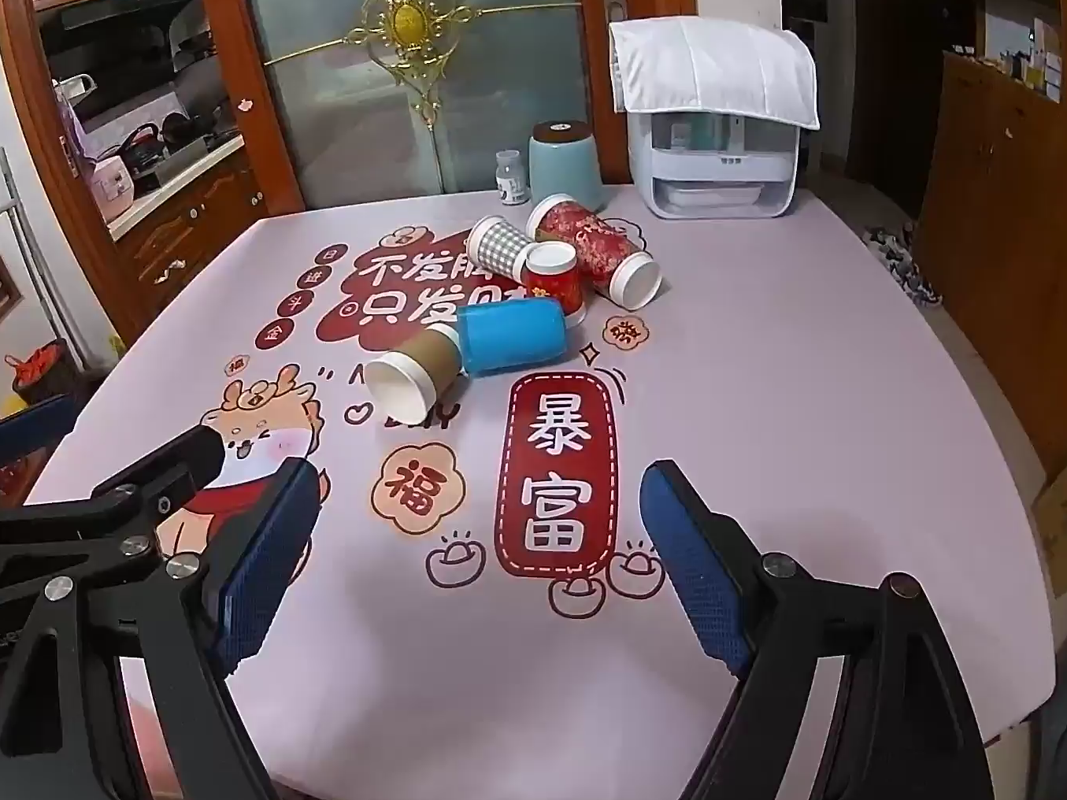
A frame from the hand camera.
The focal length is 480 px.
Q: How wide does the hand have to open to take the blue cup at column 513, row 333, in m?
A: 0.066 meters
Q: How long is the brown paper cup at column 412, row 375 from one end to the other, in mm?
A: 93 millimeters
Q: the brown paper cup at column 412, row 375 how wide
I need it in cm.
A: 6.2 centimeters
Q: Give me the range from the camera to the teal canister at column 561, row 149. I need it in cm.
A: 65.5 centimeters
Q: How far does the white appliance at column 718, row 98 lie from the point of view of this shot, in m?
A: 0.525 meters
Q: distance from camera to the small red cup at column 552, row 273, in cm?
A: 49.2 centimeters
